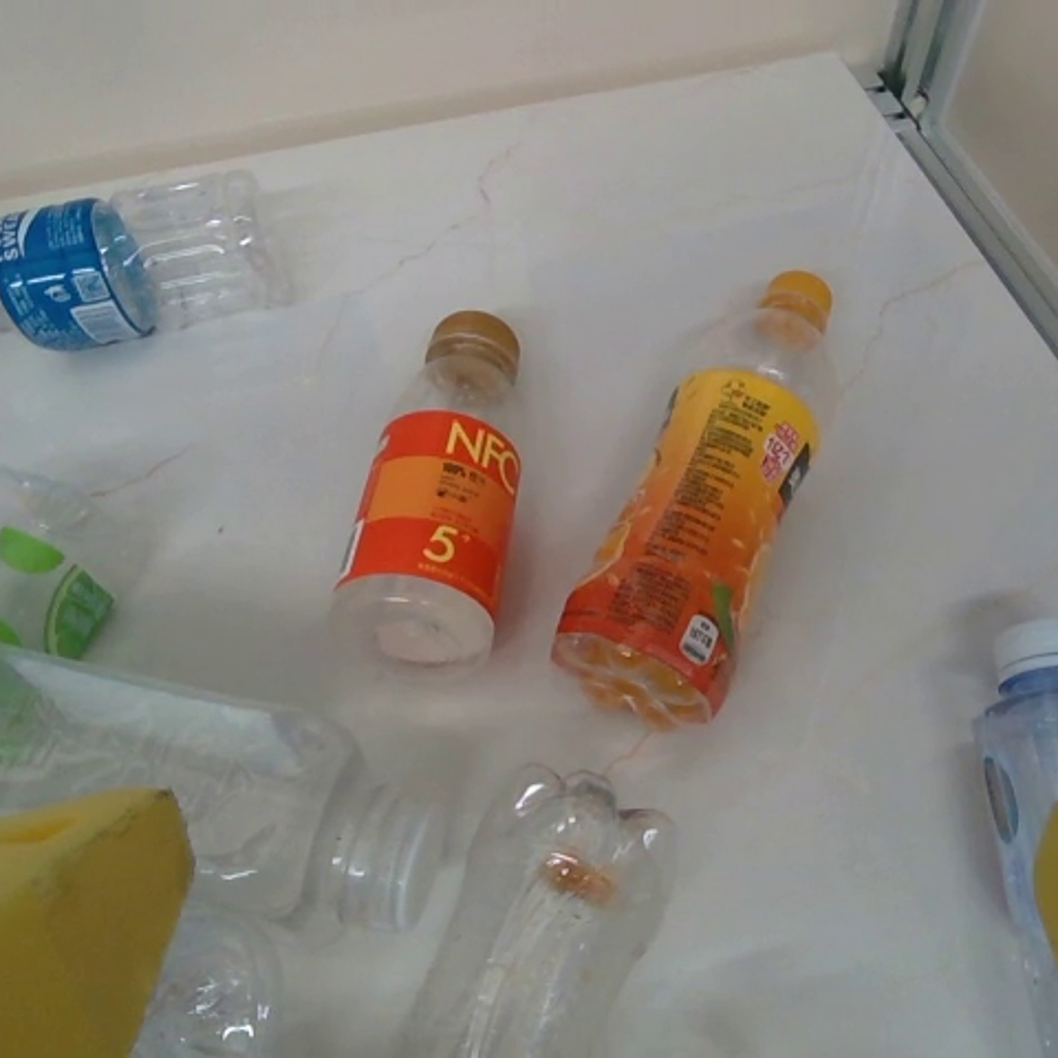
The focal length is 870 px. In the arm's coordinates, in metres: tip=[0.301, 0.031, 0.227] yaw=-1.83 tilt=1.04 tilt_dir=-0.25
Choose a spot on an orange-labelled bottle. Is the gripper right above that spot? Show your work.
Orange-labelled bottle: pixel (435, 519)
Going straight down, the gripper lands at: (618, 988)
Gap right in the image ≈ -0.063 m
Gap up in the image ≈ 0.143 m
Image right, in the arm's axes = (cos(yaw), sin(yaw)) = (cos(-1.83), sin(-1.83)) = (-0.256, -0.967)
Image up, in the arm's axes = (-sin(yaw), cos(yaw)) = (0.967, -0.256)
Move = gap right × image right + gap up × image up = -0.063 × (-0.256, -0.967) + 0.143 × (0.967, -0.256) = (0.154, 0.024) m
Target = tip + move = (0.301, 0.031) + (0.154, 0.024) = (0.455, 0.055) m
Length of the move = √(0.154² + 0.024²) = 0.156 m
Lined up (within 0.02 m)? 0.156 ≥ 0.02, so no
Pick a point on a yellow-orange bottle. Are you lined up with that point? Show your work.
Yellow-orange bottle: pixel (702, 519)
Going straight down, the gripper lands at: (618, 988)
Gap right in the image ≈ 0.030 m
Gap up in the image ≈ 0.143 m
Image right, in the arm's axes = (cos(yaw), sin(yaw)) = (cos(-1.83), sin(-1.83)) = (-0.256, -0.967)
Image up, in the arm's axes = (-sin(yaw), cos(yaw)) = (0.967, -0.256)
Move = gap right × image right + gap up × image up = 0.030 × (-0.256, -0.967) + 0.143 × (0.967, -0.256) = (0.131, -0.066) m
Target = tip + move = (0.301, 0.031) + (0.131, -0.066) = (0.432, -0.035) m
Length of the move = √(0.131² + (-0.066)²) = 0.147 m
Lined up (within 0.02 m)? 0.147 ≥ 0.02, so no
